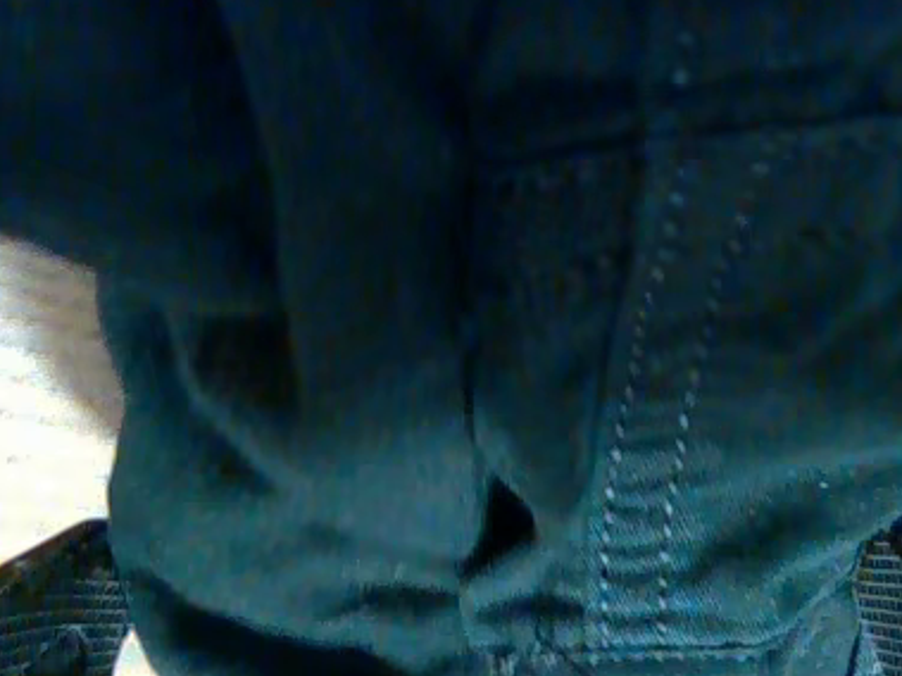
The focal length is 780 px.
The end-effector-frame vertical offset from the gripper line to the dark fabric located at column 648, row 196 comes out to 4.6 cm up.
With the gripper as reference, the dark fabric located at column 648, row 196 sits to the right.
